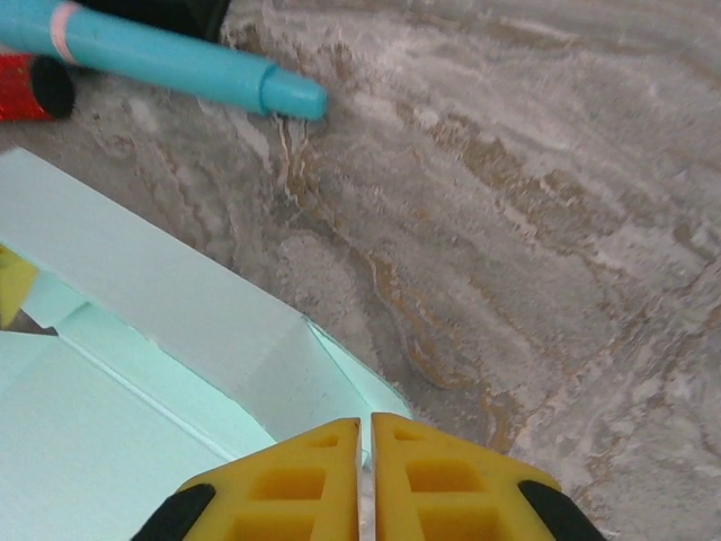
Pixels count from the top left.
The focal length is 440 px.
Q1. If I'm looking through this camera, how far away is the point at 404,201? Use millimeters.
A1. 260

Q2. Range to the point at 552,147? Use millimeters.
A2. 259

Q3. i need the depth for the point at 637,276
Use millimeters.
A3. 236

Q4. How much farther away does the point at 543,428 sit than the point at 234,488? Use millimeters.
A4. 159

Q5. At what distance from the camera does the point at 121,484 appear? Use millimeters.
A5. 226

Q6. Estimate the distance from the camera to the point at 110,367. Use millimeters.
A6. 241

